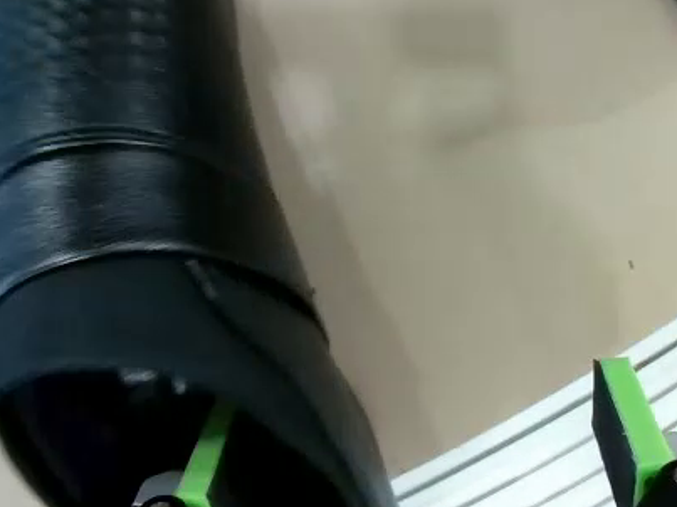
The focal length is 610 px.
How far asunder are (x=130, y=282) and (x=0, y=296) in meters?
0.03

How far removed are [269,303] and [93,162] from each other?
0.04 m

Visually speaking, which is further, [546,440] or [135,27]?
[546,440]

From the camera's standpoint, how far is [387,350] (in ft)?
0.64

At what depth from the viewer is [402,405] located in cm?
20.2

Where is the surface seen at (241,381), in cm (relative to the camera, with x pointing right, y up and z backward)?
(-1.6, -2.1, -10.0)

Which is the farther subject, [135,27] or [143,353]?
[135,27]

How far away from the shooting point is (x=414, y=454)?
0.21 metres

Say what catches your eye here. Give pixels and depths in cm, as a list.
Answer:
- shoe (94, 140): 10.9 cm

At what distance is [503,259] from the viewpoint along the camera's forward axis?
18.9 cm

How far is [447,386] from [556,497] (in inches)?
9.56

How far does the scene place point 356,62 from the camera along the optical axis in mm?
173

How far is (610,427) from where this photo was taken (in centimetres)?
11.7

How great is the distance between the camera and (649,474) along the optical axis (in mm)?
93

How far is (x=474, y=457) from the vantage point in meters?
0.36

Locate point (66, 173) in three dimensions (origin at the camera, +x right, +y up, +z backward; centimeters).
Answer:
(-5.1, 1.4, -10.6)

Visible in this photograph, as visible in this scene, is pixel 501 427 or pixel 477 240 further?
pixel 501 427

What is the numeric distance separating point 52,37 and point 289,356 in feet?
0.27
